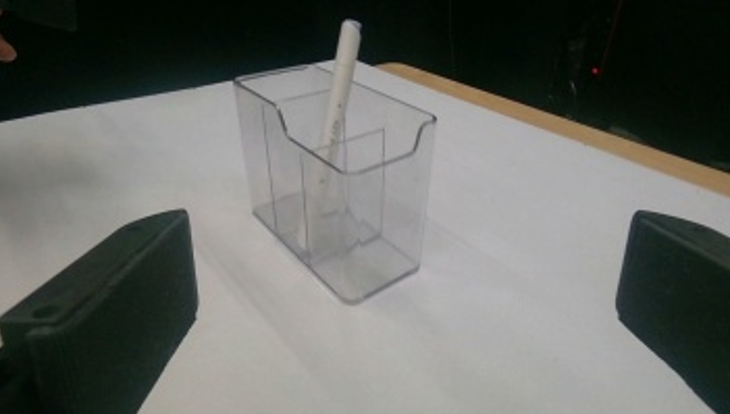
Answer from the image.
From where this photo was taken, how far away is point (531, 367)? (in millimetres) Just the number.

231

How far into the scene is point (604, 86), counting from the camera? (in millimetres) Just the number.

1882

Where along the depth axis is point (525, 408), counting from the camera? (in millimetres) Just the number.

210

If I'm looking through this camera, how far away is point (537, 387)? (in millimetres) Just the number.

220

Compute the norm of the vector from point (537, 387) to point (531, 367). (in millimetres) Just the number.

12

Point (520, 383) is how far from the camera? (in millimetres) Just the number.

222

